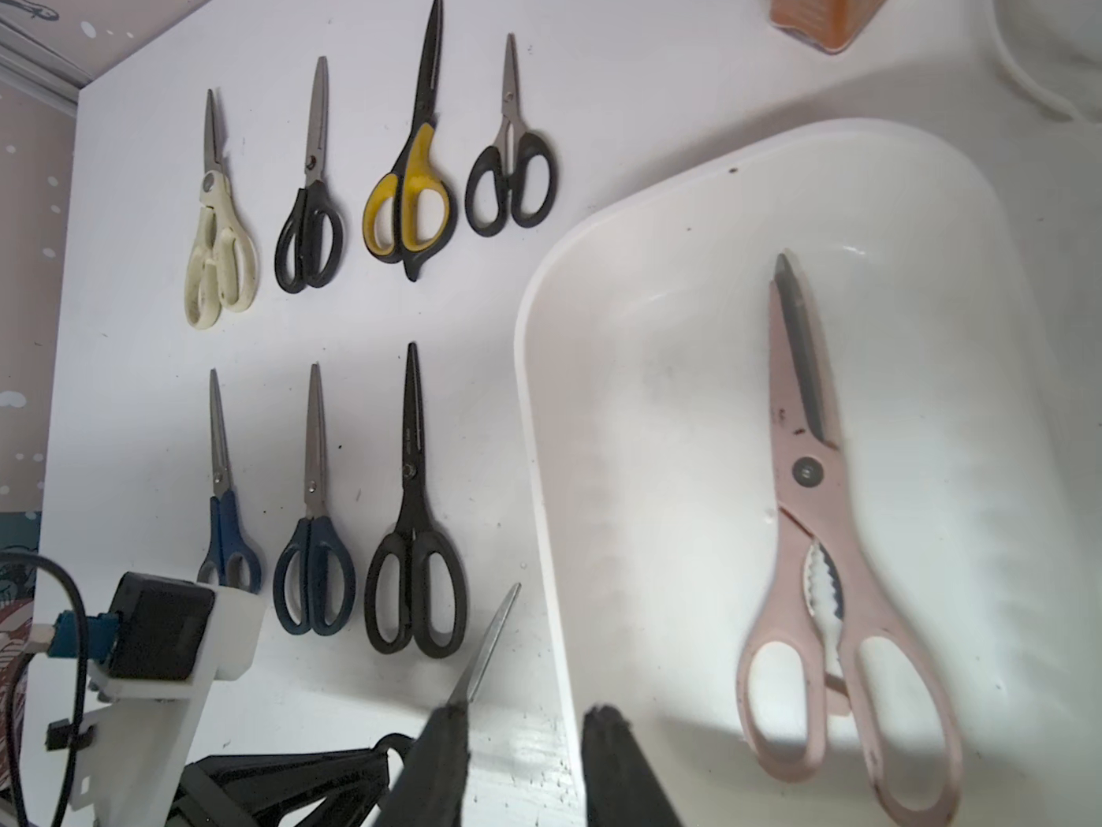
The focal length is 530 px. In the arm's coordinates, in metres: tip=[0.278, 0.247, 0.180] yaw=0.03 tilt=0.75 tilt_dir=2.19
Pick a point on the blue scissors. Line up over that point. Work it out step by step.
Blue scissors: at (313, 541)
Going straight down, the gripper lands at: (683, 599)
Gap right in the picture ~ -0.225 m
Gap up in the picture ~ 0.019 m
Picture right, in the arm's axes = (cos(yaw), sin(yaw)) = (cos(0.03), sin(0.03)) = (1.000, 0.030)
Picture up, in the arm's axes = (-sin(yaw), cos(yaw)) = (-0.030, 1.000)
Move = gap right * picture right + gap up * picture up = -0.225 * (1.000, 0.030) + 0.019 * (-0.030, 1.000) = (-0.226, 0.012) m
Target = tip + move = (0.278, 0.247) + (-0.226, 0.012) = (0.052, 0.259) m
Length of the move = sqrt((-0.226)**2 + 0.012**2) = 0.226 m
Lined up before the move (within 0.02 m)? 0.226 >= 0.02, so no
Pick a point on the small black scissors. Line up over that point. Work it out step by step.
Small black scissors: at (534, 147)
Going straight down, the gripper lands at: (683, 599)
Gap right in the picture ~ -0.070 m
Gap up in the picture ~ 0.225 m
Picture right, in the arm's axes = (cos(yaw), sin(yaw)) = (cos(0.03), sin(0.03)) = (1.000, 0.030)
Picture up, in the arm's axes = (-sin(yaw), cos(yaw)) = (-0.030, 1.000)
Move = gap right * picture right + gap up * picture up = -0.070 * (1.000, 0.030) + 0.225 * (-0.030, 1.000) = (-0.077, 0.223) m
Target = tip + move = (0.278, 0.247) + (-0.077, 0.223) = (0.201, 0.470) m
Length of the move = sqrt((-0.077)**2 + 0.223**2) = 0.236 m
Lined up before the move (within 0.02 m)? 0.236 >= 0.02, so no
